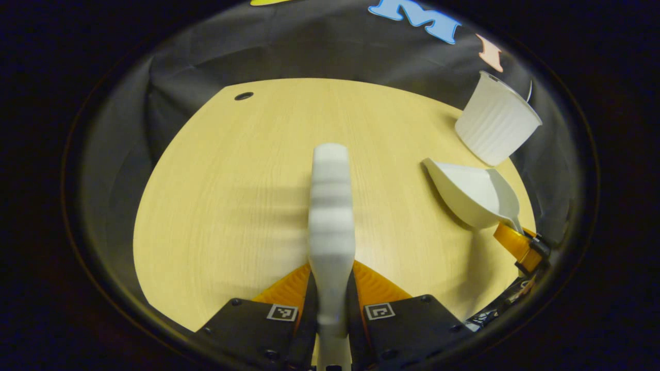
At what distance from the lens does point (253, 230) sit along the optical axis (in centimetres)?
16.8

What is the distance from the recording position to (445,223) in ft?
0.609

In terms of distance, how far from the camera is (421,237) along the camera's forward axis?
176 millimetres

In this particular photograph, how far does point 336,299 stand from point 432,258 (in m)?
0.141

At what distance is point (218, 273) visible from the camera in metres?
0.135

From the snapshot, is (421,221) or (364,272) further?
(421,221)

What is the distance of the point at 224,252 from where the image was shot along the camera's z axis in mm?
151

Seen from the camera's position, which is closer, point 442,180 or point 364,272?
point 364,272

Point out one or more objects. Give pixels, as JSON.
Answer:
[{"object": "small white broom", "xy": [330, 205]}, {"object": "wooden desktop", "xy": [232, 205]}, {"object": "bin", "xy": [496, 121]}, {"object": "dustpan", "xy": [472, 193]}]

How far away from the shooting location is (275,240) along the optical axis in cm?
16.5

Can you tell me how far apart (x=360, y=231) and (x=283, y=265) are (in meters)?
0.095

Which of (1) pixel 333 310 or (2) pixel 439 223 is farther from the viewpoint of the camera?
(2) pixel 439 223

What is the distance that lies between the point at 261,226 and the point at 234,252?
0.160 feet

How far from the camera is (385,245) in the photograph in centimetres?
17.0

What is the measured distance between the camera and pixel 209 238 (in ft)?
0.516

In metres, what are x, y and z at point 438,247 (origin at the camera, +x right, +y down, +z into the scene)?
(0.142, 0.088, 0.167)

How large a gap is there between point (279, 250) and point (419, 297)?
142 mm

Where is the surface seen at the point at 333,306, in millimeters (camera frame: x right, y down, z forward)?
(3, 98, 91)
